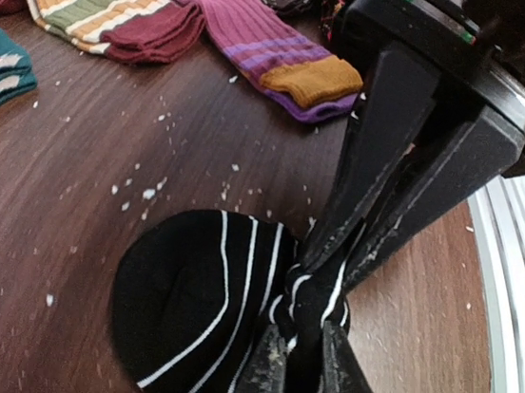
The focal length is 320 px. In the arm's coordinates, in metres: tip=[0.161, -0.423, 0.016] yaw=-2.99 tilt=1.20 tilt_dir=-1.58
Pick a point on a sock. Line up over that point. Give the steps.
Sock: at (276, 56)
Spot straight below the gripper: (303, 337)
Offset right in the picture ≈ -0.018 m
Offset up in the picture ≈ 0.178 m
Picture right, in the arm's axes = (cos(yaw), sin(yaw)) = (cos(-2.99), sin(-2.99)) = (-0.989, -0.151)
Picture up, in the arm's axes = (-sin(yaw), cos(yaw)) = (0.151, -0.989)
Move = offset right × picture right + offset up × picture up = -0.018 × (-0.989, -0.151) + 0.178 × (0.151, -0.989) = (0.045, -0.173) m
Goal = tip + move = (0.161, -0.423) + (0.045, -0.173) = (0.206, -0.596) m
Distance to move = √(0.045² + (-0.173)²) = 0.179 m
Lined up before the move (within 0.02 m)? 0.179 ≥ 0.02, so no
